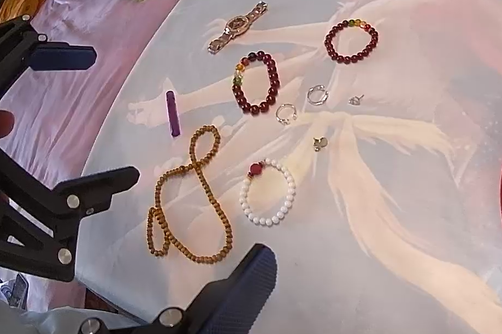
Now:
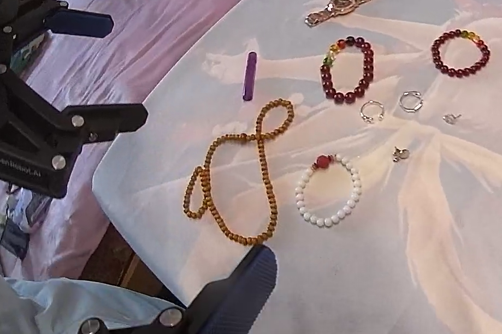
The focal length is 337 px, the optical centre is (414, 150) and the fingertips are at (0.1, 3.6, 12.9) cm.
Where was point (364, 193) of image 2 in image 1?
[298, 186]
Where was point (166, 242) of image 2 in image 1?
[144, 286]
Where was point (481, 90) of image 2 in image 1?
[377, 69]
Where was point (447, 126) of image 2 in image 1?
[354, 108]
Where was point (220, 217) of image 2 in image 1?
[183, 246]
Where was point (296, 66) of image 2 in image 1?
[210, 93]
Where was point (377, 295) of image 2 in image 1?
[338, 273]
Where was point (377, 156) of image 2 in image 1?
[301, 151]
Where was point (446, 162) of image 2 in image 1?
[361, 139]
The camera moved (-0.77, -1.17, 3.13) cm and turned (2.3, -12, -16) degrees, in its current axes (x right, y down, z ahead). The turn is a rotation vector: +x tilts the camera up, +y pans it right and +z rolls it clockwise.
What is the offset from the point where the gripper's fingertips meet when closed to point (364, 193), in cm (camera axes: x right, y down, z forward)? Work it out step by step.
Same point in image 1: (298, 186)
Lens distortion: small
With the camera's turn undone = (298, 186) rotated by (-2.3, 12, 16) degrees = (365, 175)
Parallax in y = 175 - 193 = -18 px
Pixels from centre = 175 - 150 = 25 px
Depth = (focal length · move down - pixels from centre · move ahead) / parallax = (337 · (-1.17) - 25 · 3.13) / (-18) = (-394.29 - 78.25) / (-18) = -472.54 / (-18) = 26.3 cm
Right of the camera = (x - centre x) · depth / focal length = (364 - 414) · 26.3 / 337 = -3.9 cm
Down from the camera = (y - centre y) · depth / focal length = (193 - 150) · 26.3 / 337 = 3.4 cm
Offset = (right, down, depth) - fingertips = (-3.9, 3.4, 26.3) - (0.1, 3.6, 12.9) = (-4.0, -0.2, 13.4) cm
Would closing now pinch that exact spot? no
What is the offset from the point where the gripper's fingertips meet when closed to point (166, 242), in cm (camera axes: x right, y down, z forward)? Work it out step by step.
Same point in image 1: (144, 286)
Lens distortion: too large to triangulate
Estimated depth ≈ 22.9 cm
Right of the camera ≈ -21.8 cm
Down from the camera ≈ 8.1 cm
Offset = (right, down, depth) - fingertips = (-21.8, 8.1, 22.9) - (0.1, 3.6, 12.9) = (-21.9, 4.5, 10.0) cm
Would closing now pinch that exact spot? no
